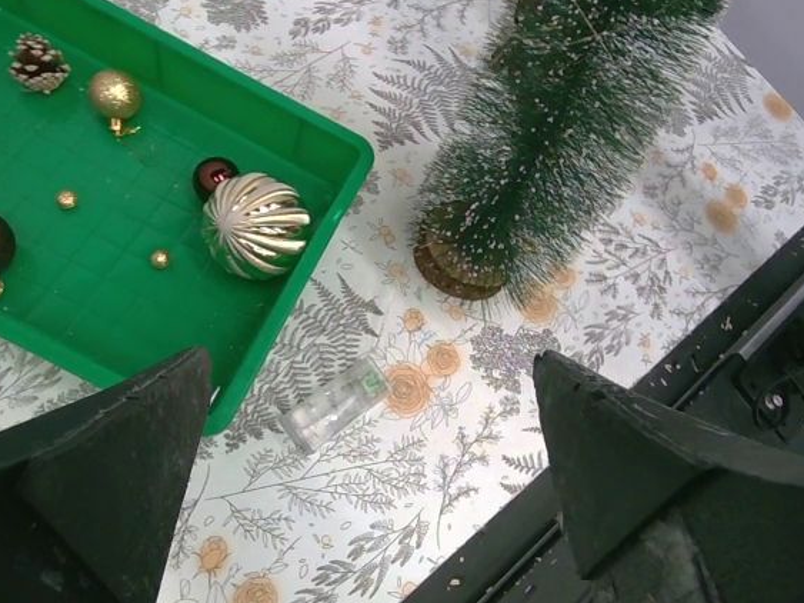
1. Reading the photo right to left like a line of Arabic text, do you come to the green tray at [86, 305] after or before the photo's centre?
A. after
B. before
A. after
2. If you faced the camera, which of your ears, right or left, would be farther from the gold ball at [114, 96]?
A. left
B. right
A. left
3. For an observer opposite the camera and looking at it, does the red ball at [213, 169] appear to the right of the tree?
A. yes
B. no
A. yes
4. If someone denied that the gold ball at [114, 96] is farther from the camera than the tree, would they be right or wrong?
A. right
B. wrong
B. wrong
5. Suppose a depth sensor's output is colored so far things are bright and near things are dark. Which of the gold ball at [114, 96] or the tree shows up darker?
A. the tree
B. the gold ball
A. the tree
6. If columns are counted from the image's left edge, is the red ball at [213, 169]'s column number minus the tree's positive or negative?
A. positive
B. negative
B. negative
